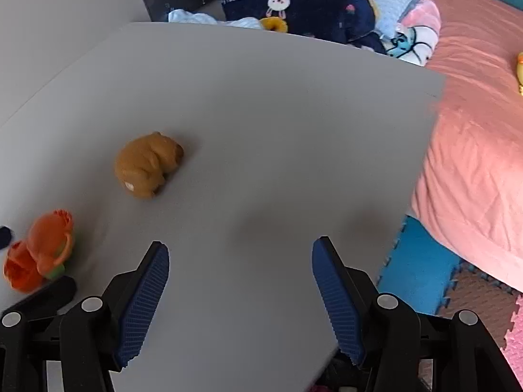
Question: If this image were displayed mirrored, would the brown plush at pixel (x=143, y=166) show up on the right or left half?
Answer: right

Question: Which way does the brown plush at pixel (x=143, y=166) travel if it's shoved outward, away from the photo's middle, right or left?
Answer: left

